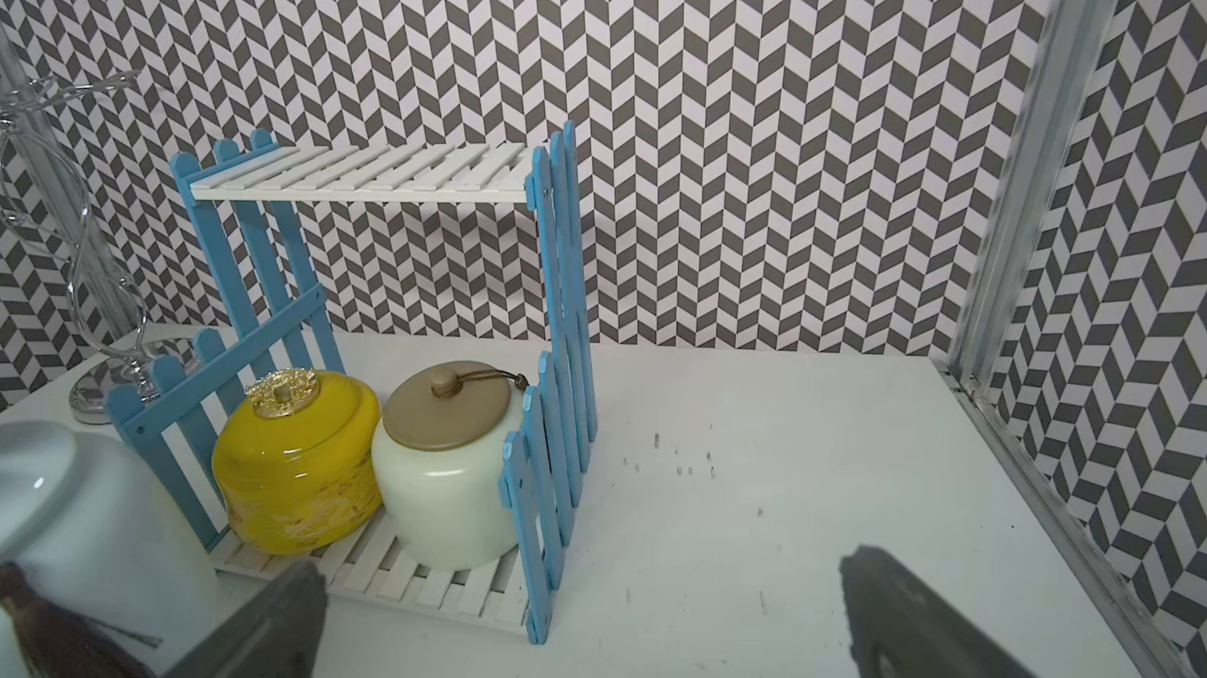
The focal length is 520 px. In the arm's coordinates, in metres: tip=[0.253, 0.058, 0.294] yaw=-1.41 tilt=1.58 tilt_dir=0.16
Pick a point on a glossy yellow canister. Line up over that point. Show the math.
Glossy yellow canister: pixel (292, 468)
Where the gripper would land: below the picture
Gap right in the picture ~ -0.208 m
Gap up in the picture ~ 0.224 m
Picture right, in the arm's axes = (cos(yaw), sin(yaw)) = (cos(-1.41), sin(-1.41)) = (0.160, -0.987)
Picture up, in the arm's axes = (-sin(yaw), cos(yaw)) = (0.987, 0.160)
Move = gap right * picture right + gap up * picture up = -0.208 * (0.160, -0.987) + 0.224 * (0.987, 0.160) = (0.188, 0.241) m
Target = tip + move = (0.253, 0.058) + (0.188, 0.241) = (0.441, 0.299) m
Length of the move = sqrt(0.188**2 + 0.241**2) = 0.306 m
Lined up to begin with (within 0.02 m)? 0.306 >= 0.02, so no
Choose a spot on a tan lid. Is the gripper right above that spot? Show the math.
Tan lid: pixel (443, 413)
Where the gripper would land: below the picture
Gap right in the picture ~ -0.092 m
Gap up in the picture ~ 0.240 m
Picture right, in the arm's axes = (cos(yaw), sin(yaw)) = (cos(-1.41), sin(-1.41)) = (0.160, -0.987)
Picture up, in the arm's axes = (-sin(yaw), cos(yaw)) = (0.987, 0.160)
Move = gap right * picture right + gap up * picture up = -0.092 * (0.160, -0.987) + 0.240 * (0.987, 0.160) = (0.222, 0.129) m
Target = tip + move = (0.253, 0.058) + (0.222, 0.129) = (0.475, 0.187) m
Length of the move = sqrt(0.222**2 + 0.129**2) = 0.257 m
Lined up (within 0.02 m)? 0.257 >= 0.02, so no
